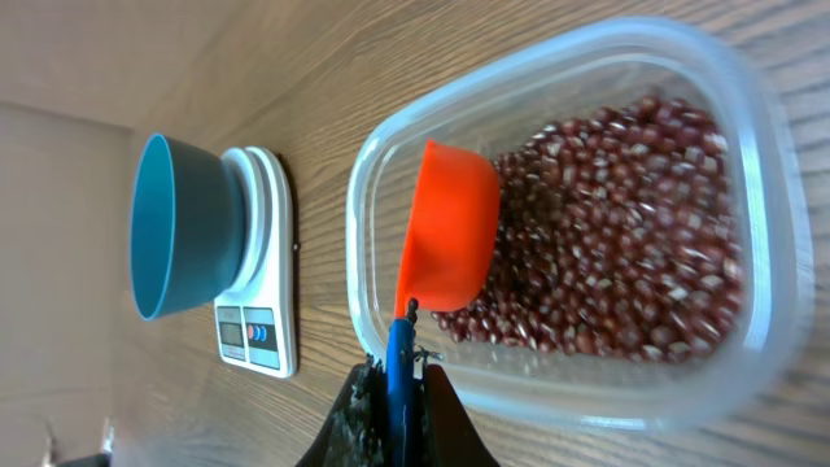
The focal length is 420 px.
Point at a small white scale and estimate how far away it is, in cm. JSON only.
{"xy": [254, 305], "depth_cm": 39.6}
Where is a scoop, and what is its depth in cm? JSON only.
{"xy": [454, 215], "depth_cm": 14.6}
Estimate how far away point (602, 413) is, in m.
0.117
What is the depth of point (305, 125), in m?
0.391
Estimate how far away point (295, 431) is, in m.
0.370
